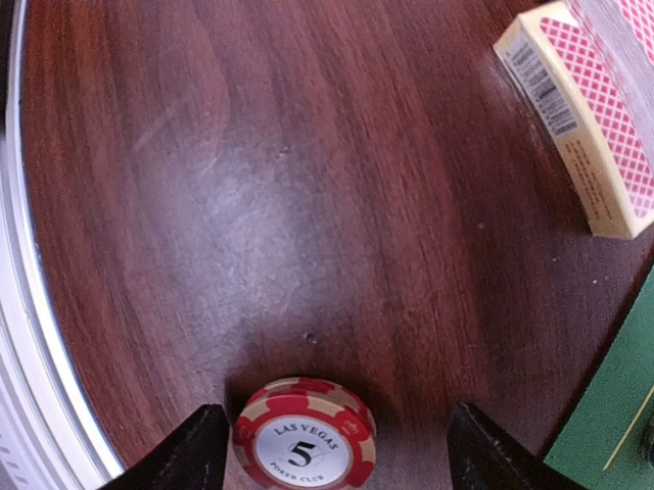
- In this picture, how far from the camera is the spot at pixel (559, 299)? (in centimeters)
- 8.8 centimeters.
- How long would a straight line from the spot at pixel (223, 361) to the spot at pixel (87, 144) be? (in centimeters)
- 8.9 centimeters.
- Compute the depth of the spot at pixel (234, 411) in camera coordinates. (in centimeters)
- 10.0 centimeters.
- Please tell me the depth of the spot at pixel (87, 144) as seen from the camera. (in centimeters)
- 9.8 centimeters.
